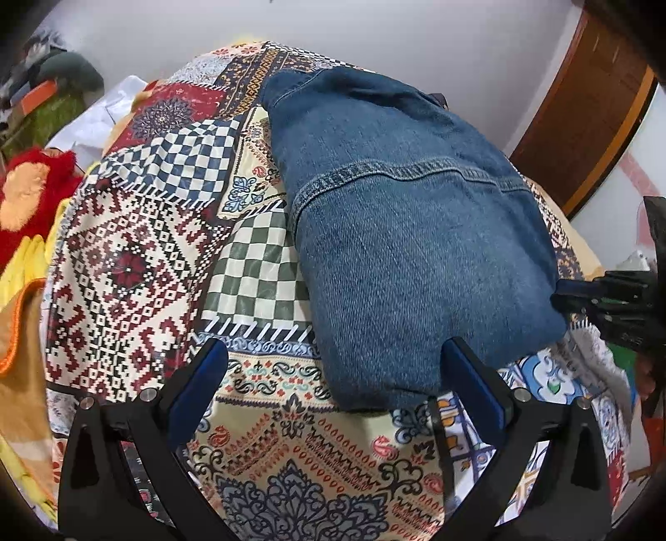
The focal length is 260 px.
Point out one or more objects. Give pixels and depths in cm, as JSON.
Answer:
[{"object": "folded jeans", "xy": [408, 233], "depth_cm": 12.8}, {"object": "quilt", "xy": [137, 258], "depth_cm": 19.9}]

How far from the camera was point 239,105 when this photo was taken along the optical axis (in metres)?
0.346

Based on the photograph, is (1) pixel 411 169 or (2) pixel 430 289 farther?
(1) pixel 411 169

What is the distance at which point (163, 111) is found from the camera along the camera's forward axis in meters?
0.308

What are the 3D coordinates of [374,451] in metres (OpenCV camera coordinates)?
(0.023, 0.103, 0.115)

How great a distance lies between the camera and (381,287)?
0.121 metres

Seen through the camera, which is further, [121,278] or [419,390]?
[121,278]

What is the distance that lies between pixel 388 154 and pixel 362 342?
119 millimetres

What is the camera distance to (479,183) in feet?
0.533

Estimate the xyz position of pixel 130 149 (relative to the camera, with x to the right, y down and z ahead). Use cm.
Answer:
(-25.6, -15.1, 22.2)

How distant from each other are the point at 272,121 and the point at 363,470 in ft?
0.926

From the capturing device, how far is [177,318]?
18.9cm

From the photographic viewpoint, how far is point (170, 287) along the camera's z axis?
0.664ft

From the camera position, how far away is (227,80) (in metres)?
0.371

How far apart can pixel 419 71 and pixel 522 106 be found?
1.038m

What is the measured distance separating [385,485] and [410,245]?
0.437 feet

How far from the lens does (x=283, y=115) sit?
19.9cm
